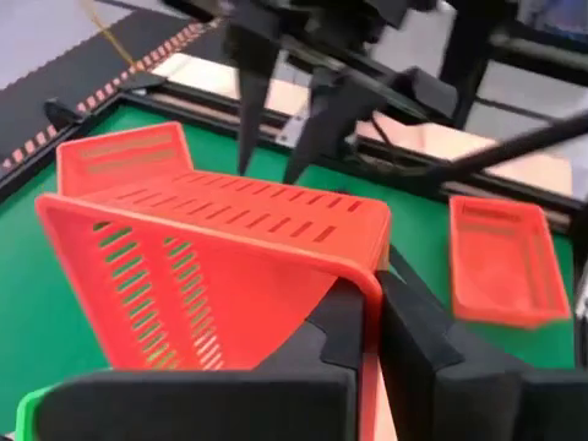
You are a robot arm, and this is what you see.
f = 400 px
[INFO] nearer to lens (point (539, 53) / point (5, 93)): Point (539, 53)
[INFO] point (572, 168) camera range: 59.1 centimetres
[INFO] farther item, point (205, 332) vs point (44, 20): Point (44, 20)
[INFO] 3D dist point (539, 53) to point (205, 332): 82.5 centimetres
[INFO] viewer distance to point (518, 26): 73.2 centimetres
[INFO] spatial distance point (44, 20) to point (5, 93): 88.8 centimetres
